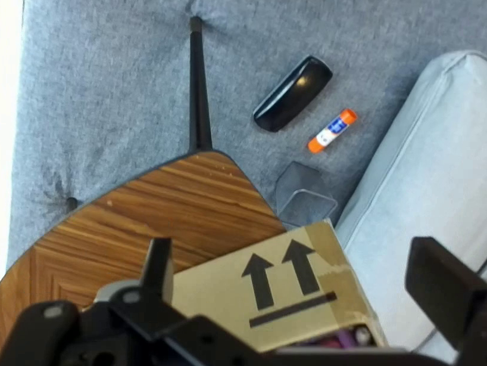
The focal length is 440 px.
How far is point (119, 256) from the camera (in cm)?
36.1
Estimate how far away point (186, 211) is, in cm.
34.0
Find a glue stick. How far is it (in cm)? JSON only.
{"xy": [345, 120], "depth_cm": 82.9}
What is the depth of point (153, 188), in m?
0.33
